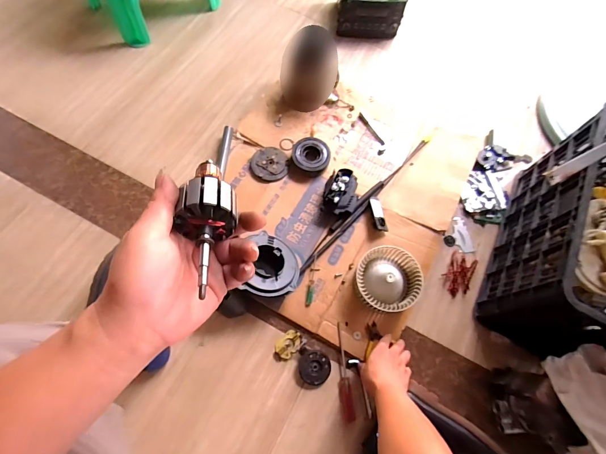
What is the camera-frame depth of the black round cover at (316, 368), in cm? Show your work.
Opposite edges: (314, 349), (314, 386)
Actual span parallel to the image plane ≈ 8.1 cm
Span in the image = 386 - 349 = 37 px
Focal length ≈ 320 px
Depth = focal length · actual span / span in the image = 320 · 8.1 / 37 = 70.1 cm
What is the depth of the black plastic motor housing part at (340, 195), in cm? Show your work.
Opposite edges: (339, 169), (339, 216)
Actual span parallel to the image plane ≈ 11.9 cm
Span in the image = 216 - 169 = 47 px
Depth = focal length · actual span / span in the image = 320 · 11.9 / 47 = 81.0 cm
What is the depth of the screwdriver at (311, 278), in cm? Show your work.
Opposite edges: (315, 256), (308, 307)
Actual span parallel to the image plane ≈ 12.0 cm
Span in the image = √((315 - 308)² + (307 - 256)²) = 51 px
Depth = focal length · actual span / span in the image = 320 · 12.0 / 51 = 75.3 cm
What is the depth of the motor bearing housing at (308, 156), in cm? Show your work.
Opposite edges: (312, 137), (312, 176)
Actual span parallel to the image plane ≈ 10.7 cm
Span in the image = 176 - 137 = 39 px
Depth = focal length · actual span / span in the image = 320 · 10.7 / 39 = 87.8 cm
